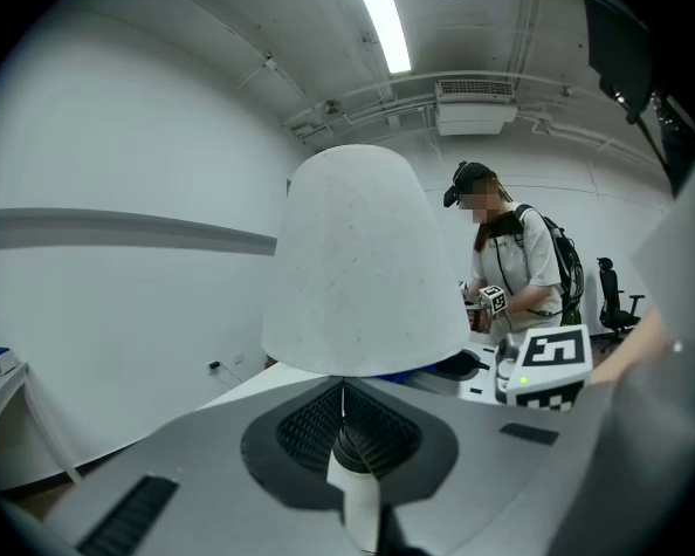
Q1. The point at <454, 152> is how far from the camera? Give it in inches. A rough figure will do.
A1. About 75 inches.

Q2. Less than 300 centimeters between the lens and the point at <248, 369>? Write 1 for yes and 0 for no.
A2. 1

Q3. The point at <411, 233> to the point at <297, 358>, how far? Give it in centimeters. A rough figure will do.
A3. About 11 centimeters apart.

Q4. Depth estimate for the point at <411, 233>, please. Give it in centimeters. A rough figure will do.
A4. The point at <411, 233> sits about 12 centimeters away.

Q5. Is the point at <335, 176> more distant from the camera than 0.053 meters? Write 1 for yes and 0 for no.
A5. 1

